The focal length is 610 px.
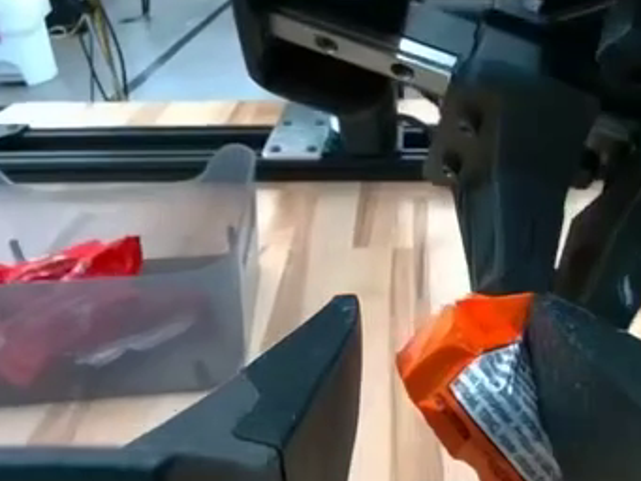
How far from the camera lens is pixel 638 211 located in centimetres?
12.0

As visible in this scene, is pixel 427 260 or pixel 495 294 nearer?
pixel 495 294

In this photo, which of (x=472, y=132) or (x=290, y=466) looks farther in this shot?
(x=472, y=132)

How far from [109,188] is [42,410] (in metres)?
0.156

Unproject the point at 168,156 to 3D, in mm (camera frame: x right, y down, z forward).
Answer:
(-126, -71, 529)

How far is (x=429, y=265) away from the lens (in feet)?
1.328

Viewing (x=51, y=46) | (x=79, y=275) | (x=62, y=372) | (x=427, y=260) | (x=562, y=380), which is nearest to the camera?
(x=562, y=380)

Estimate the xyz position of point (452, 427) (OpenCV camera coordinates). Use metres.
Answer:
(0.022, 0.031, 0.099)

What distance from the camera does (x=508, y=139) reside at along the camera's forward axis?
122mm

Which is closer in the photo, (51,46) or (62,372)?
(62,372)

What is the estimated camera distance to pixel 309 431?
6.8 cm

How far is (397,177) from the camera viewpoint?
1.645ft

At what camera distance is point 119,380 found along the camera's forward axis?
1.075ft

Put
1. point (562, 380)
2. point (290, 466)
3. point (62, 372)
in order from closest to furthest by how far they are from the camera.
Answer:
point (290, 466)
point (562, 380)
point (62, 372)

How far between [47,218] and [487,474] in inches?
15.61

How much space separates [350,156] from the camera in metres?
0.508

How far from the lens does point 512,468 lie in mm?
96

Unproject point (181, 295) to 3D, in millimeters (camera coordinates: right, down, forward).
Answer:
(-64, 26, 298)

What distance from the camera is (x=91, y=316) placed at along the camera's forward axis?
0.301 metres

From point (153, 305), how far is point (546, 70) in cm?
22.6

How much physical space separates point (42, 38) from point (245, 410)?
3905 mm

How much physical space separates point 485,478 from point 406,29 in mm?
102

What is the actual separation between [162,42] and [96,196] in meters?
3.324
